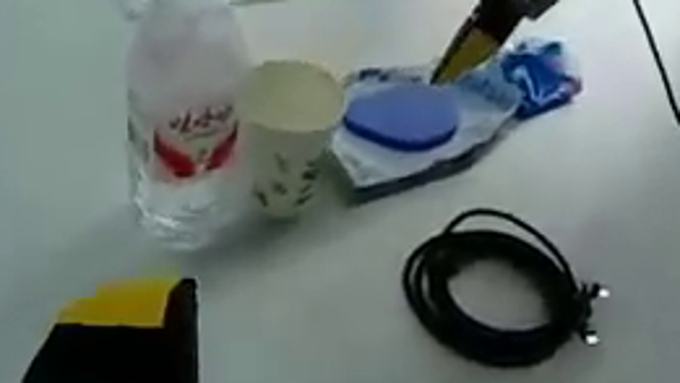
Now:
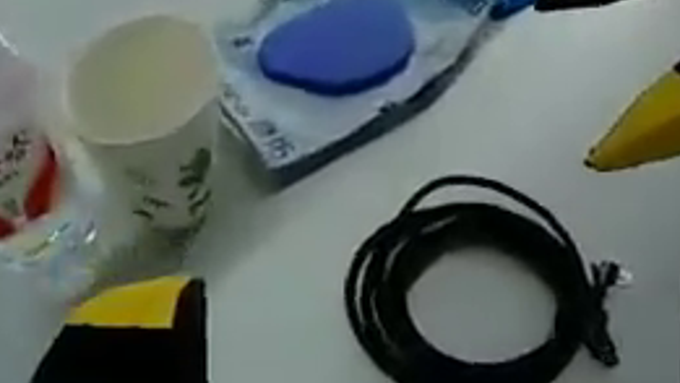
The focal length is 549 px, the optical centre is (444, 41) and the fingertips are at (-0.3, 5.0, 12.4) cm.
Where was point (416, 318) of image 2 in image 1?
[455, 296]
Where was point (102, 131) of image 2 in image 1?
[273, 119]
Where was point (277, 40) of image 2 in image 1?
[357, 106]
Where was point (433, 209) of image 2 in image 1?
[469, 231]
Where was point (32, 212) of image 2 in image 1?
[209, 164]
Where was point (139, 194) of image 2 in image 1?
[271, 178]
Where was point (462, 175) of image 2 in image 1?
[494, 210]
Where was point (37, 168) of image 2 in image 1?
[227, 132]
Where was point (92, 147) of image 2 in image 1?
[257, 131]
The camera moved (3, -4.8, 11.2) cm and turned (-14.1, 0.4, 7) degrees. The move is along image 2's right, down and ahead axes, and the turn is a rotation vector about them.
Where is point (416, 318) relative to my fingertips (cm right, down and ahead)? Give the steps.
Same point in image 1: (455, 296)
Lens distortion: large, but it mostly cancels out here
With the camera's turn undone = (455, 296) rotated by (14.1, -0.4, -7) degrees = (471, 143)
Shift in y = 143 − 318 = -175 px
Pixels from centre = 143 − 41 = 102 px
Depth = (focal length × move down − pixels from centre × move ahead) ÷ shift = (549 × (-4.8) − 102 × 11.2) ÷ (-175) = (-2635.2 − 1142.4) ÷ (-175) = -3777.6 ÷ (-175) = 21.6 cm
Right of the camera ≈ -1.2 cm
Down from the camera ≈ 12.0 cm
From the fingertips = (right, down, depth) − fingertips = (-1.2, 12.0, 21.6) − (-0.3, 5.0, 12.4) = (-0.9, 7.0, 9.2) cm
Is that point where the fingertips would close? no
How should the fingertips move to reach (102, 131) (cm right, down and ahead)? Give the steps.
Same point in image 1: (273, 119)
Lens distortion: too large to triangulate
Estimated depth ≈ 17.0 cm
Right of the camera ≈ -12.5 cm
Down from the camera ≈ 3.3 cm
From the fingertips = (right, down, depth) − fingertips = (-12.5, 3.3, 17.0) − (-0.3, 5.0, 12.4) = (-12.2, -1.7, 4.6) cm
Is that point where the fingertips would close? no
